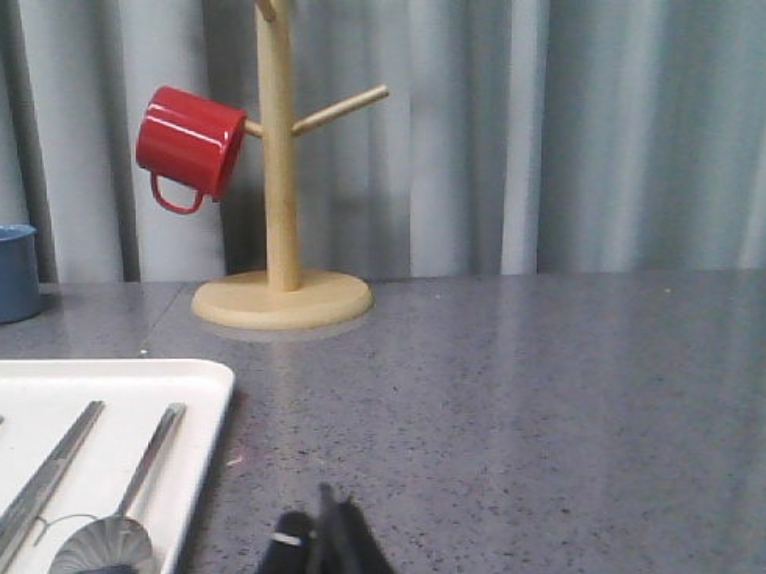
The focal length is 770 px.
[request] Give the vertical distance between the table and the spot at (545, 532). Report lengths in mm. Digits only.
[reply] 0
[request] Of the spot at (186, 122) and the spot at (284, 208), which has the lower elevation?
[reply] spot at (284, 208)
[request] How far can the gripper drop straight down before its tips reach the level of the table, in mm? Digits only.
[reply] 104
